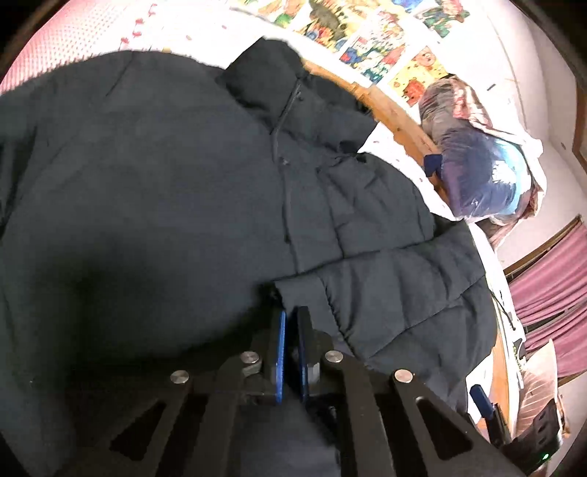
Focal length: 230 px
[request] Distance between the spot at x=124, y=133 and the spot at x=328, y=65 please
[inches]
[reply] approx. 41.3 inches
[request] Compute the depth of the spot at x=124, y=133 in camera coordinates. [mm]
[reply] approx. 97 millimeters
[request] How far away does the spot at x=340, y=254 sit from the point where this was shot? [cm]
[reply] approx. 19.3 centimeters
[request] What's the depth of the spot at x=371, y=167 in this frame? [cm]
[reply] approx. 30.2 centimeters
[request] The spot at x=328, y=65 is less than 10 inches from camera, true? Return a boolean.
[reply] false
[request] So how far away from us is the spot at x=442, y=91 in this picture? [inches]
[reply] approx. 18.2 inches
